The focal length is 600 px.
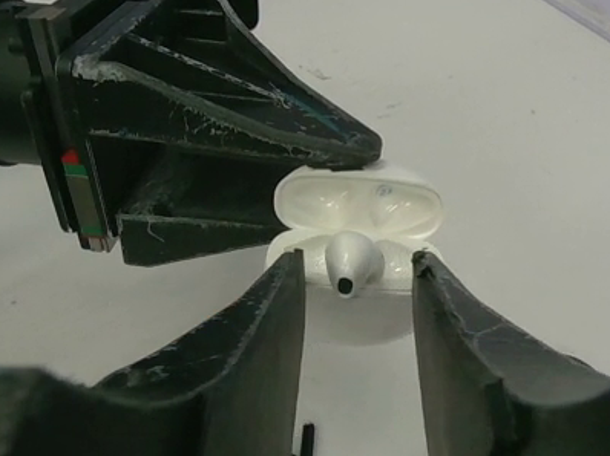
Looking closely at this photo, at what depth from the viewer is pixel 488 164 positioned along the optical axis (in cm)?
41.4

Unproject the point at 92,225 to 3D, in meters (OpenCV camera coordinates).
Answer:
(-0.064, -0.001, 0.189)

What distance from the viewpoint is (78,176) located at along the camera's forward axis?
0.178 m

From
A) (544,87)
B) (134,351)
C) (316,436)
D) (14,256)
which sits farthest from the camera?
(544,87)

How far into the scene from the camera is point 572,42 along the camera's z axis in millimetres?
518

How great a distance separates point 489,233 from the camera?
37.5 centimetres

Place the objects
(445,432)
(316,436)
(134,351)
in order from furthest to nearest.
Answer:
(134,351) > (316,436) > (445,432)

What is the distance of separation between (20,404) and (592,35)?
59.9cm

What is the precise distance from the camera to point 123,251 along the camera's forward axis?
0.193 metres

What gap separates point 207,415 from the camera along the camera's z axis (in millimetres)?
57

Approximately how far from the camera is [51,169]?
178 millimetres

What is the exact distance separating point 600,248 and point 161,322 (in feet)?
0.889

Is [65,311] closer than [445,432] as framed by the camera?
No

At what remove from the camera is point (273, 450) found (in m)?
0.097

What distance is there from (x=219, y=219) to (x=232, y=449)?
0.117 m

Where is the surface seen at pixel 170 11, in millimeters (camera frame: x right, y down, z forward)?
(-44, -72, 198)

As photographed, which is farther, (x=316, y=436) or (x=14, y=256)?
(x=14, y=256)

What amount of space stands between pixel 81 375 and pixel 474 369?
0.893 ft

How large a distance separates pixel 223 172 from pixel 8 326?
0.193 m

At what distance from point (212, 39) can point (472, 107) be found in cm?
29.8

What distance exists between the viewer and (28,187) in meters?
0.384

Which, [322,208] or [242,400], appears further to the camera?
[322,208]

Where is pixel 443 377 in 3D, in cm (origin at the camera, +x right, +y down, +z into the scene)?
(2.2, 2.4, 9.5)
